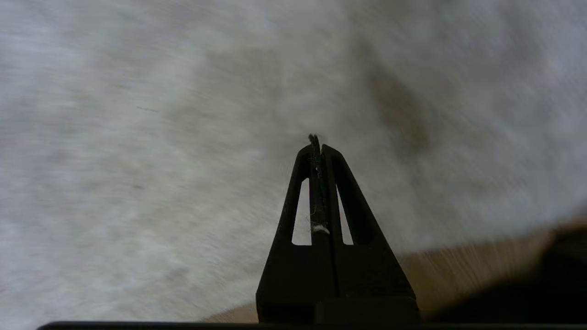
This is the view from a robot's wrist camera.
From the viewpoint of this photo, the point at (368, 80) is 238mm away.
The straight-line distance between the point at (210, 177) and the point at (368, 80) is 164mm.
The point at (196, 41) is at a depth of 210mm.
